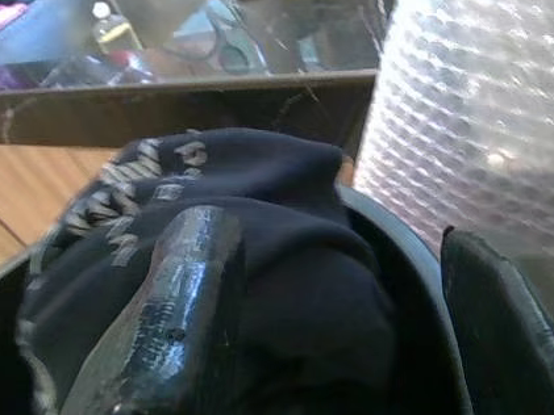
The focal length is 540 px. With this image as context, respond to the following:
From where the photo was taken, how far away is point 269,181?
162 mm

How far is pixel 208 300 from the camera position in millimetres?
71

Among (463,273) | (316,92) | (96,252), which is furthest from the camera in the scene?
(316,92)

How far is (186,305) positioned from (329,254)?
0.275 ft

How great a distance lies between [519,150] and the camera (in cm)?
18.7

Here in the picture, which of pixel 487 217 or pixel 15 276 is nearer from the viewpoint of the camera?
pixel 487 217

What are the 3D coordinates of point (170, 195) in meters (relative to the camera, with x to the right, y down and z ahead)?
(-0.031, -0.004, 0.156)

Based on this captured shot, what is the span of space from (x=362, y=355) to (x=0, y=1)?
1151 mm

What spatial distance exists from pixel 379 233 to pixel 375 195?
6.1 centimetres

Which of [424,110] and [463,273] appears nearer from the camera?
[463,273]

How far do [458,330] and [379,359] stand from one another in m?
0.054

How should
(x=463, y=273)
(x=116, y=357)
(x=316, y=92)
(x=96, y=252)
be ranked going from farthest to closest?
(x=316, y=92) → (x=96, y=252) → (x=463, y=273) → (x=116, y=357)

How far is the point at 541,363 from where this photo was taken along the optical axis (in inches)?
2.46

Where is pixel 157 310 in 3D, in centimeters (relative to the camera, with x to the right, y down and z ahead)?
(-1.5, 1.3, 6.7)

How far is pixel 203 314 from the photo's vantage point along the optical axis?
68mm

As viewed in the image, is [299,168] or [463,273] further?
[299,168]

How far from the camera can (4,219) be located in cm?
101.8

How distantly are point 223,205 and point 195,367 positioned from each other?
88 mm

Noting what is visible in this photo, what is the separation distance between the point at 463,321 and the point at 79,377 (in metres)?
0.061

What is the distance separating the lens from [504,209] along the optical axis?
201mm

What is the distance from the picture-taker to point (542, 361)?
0.063 metres

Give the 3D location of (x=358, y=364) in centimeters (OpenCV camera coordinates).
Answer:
(2.2, 4.1, 14.3)

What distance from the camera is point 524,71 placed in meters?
0.172
